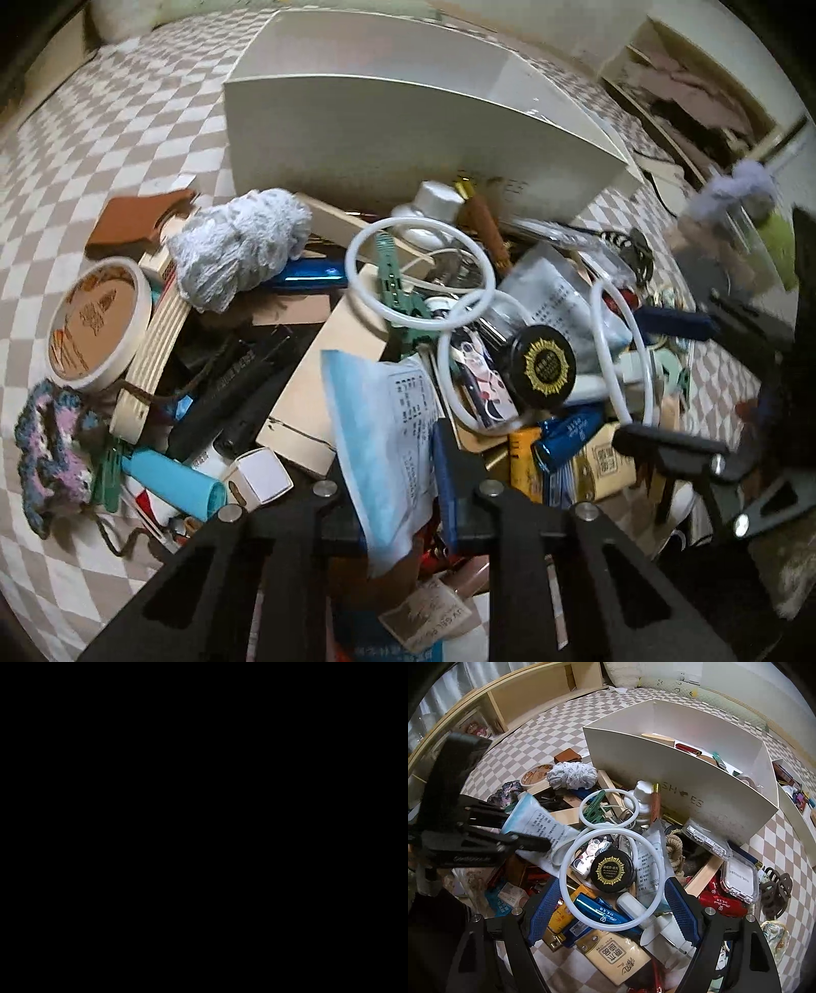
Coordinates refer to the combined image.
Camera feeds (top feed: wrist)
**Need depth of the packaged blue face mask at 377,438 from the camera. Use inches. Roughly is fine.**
~3 in

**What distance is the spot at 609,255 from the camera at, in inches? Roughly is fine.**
~9 in

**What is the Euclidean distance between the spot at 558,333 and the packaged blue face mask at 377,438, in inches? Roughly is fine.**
~5 in

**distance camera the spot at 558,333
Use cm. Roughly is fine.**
~15 cm

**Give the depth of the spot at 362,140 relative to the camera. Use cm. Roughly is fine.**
~15 cm

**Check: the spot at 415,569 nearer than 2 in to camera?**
nope

